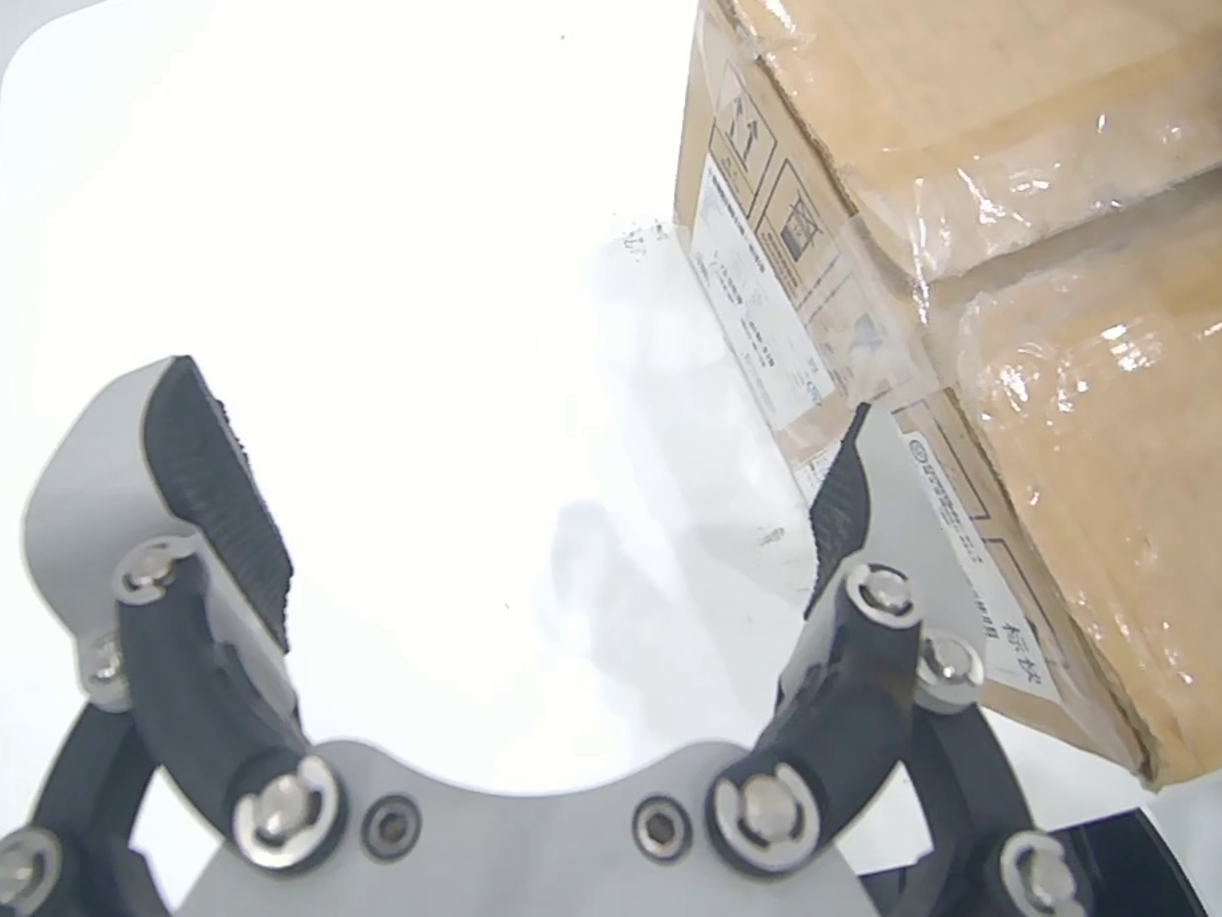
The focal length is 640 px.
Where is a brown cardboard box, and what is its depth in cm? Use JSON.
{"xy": [950, 92], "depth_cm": 16.2}
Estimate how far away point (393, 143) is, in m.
0.38
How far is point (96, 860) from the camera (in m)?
0.07
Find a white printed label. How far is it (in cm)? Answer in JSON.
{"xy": [766, 336], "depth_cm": 26.2}
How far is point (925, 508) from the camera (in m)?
0.10
